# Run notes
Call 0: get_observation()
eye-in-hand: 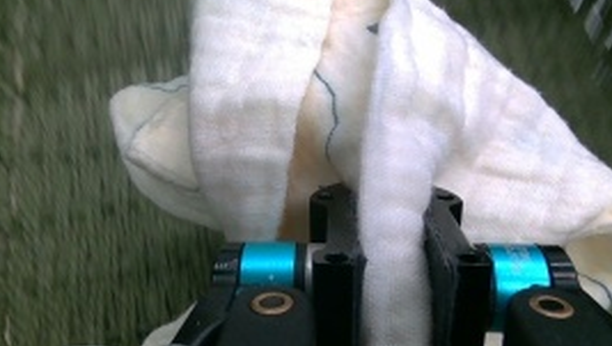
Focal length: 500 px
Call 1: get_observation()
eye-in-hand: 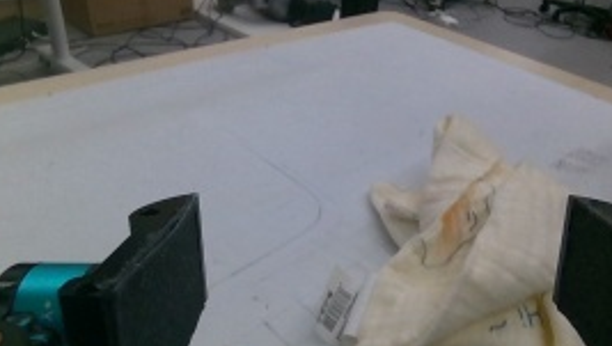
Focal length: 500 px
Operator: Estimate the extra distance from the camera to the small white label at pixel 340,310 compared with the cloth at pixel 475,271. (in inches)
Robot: 1.7 inches.
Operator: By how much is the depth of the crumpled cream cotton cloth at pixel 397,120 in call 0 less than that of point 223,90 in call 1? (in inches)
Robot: 12.0 inches.
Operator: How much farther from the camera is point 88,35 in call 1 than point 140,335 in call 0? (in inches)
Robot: 82.8 inches.
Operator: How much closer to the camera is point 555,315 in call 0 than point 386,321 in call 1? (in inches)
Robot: 5.1 inches.
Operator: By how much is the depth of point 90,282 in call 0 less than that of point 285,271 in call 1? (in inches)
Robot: 2.8 inches.
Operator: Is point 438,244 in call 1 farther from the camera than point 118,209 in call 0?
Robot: Yes.
